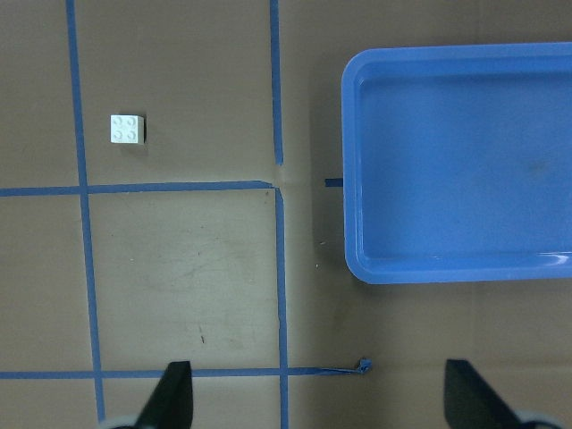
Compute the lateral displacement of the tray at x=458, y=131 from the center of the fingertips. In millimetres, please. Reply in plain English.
The left-right offset of the tray with respect to the end effector is 187 mm right.

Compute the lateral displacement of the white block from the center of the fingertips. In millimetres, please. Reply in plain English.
The left-right offset of the white block with respect to the end effector is 202 mm left.

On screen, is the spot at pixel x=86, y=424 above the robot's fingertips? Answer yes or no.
No.

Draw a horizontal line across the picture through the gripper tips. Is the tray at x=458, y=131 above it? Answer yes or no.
Yes.

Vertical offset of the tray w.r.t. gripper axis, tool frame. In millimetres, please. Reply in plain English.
In the wrist view, the vertical jog that puts the tool tip in line with the tray is 119 mm up.

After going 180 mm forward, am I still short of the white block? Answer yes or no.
Yes

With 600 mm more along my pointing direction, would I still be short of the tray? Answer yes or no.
No

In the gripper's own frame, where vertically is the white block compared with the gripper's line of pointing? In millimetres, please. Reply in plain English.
Viewed through the wrist-mounted camera, the white block is displaced vertically from the gripper's boresight by 124 mm up.

